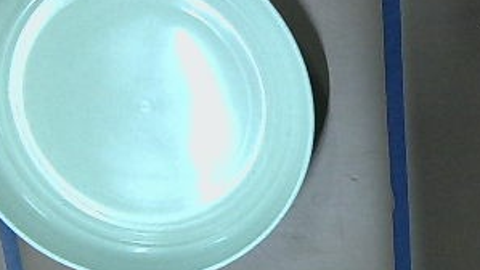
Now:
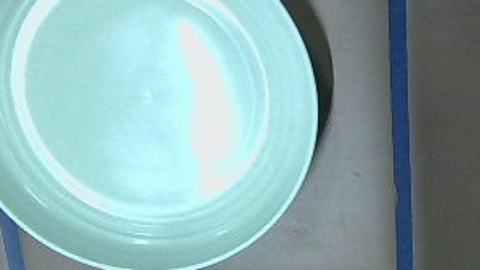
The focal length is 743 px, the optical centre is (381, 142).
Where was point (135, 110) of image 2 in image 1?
[133, 118]
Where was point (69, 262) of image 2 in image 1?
out of view
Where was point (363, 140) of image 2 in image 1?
[360, 146]
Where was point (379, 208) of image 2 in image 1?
[377, 212]
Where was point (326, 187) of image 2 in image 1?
[324, 192]
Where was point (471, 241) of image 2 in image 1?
[468, 245]
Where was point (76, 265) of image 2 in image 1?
out of view
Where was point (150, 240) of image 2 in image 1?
[149, 247]
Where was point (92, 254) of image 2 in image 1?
[91, 263]
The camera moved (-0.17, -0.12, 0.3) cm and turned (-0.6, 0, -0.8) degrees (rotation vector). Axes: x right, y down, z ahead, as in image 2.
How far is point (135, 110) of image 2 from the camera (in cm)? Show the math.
Same point in image 1: (133, 118)
Lens distortion: small
Corrected for the turn = (133, 118) rotated by (0.6, 0, 0.8) degrees = (133, 107)
Disparity in y = 107 - 110 = -3 px, too small to triangulate
Depth: about 41.8 cm
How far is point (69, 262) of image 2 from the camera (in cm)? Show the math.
Same point in image 1: out of view, so can't triangulate
Depth: about 45.0 cm
